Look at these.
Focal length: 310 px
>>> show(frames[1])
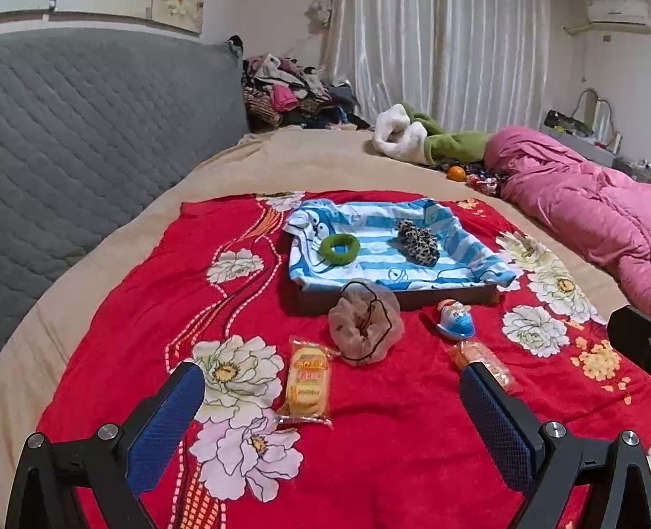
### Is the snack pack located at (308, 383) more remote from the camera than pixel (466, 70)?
no

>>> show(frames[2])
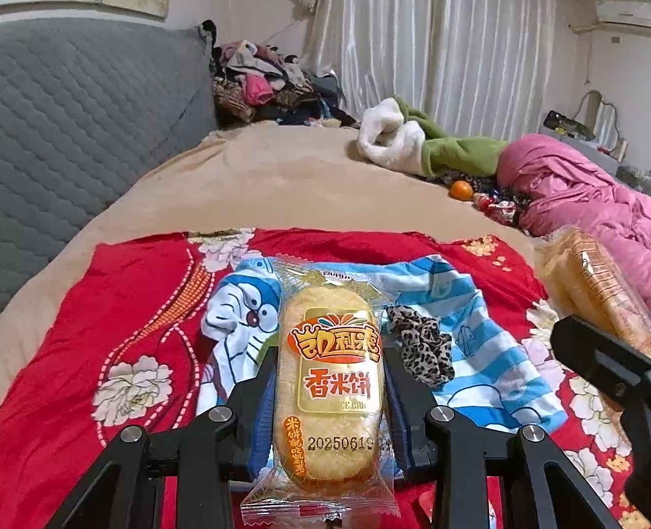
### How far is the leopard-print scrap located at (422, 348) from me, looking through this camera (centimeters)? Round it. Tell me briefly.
Maybe 30 cm.

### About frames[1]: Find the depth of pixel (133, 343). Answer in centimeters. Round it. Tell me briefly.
Roughly 32 cm from the viewpoint.

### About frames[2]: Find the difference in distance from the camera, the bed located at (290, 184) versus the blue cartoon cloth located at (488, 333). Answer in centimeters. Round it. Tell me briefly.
It's 44 cm deeper.

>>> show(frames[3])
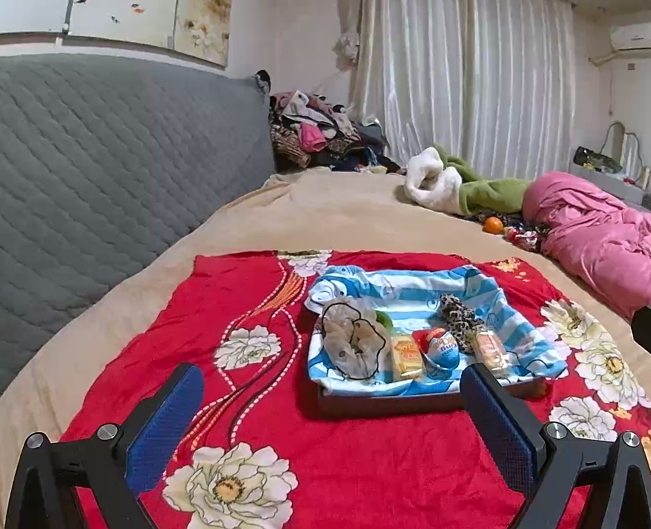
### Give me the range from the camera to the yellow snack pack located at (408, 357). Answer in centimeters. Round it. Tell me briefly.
37 cm, roughly.

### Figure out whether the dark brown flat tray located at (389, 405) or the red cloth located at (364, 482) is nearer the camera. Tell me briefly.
The closer one is the red cloth.

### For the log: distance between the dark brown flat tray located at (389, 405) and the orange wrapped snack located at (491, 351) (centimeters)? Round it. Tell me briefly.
roughly 16 cm

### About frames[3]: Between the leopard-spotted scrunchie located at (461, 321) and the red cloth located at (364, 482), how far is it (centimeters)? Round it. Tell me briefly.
I get 28 cm.

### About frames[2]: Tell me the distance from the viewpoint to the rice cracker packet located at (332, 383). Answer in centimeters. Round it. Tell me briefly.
10 cm from the camera.

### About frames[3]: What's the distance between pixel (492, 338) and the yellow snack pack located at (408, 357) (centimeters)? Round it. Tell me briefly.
About 13 cm.

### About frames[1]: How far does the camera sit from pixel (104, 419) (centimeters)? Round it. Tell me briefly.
I'd say 23 cm.

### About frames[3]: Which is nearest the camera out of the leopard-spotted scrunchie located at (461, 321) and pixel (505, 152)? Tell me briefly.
The leopard-spotted scrunchie located at (461, 321), it seems.

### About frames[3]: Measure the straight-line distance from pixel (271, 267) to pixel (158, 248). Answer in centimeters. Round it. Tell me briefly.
It's about 37 cm.

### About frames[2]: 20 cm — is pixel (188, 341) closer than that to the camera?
no

